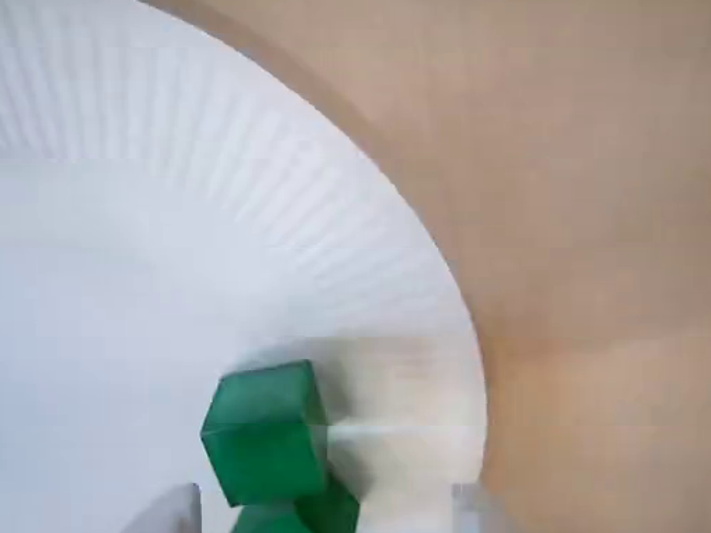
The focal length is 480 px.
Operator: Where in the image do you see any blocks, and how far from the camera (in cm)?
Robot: column 265, row 432, 9.2 cm
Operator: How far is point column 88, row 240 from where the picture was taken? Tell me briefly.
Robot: I'd estimate 10.4 cm.
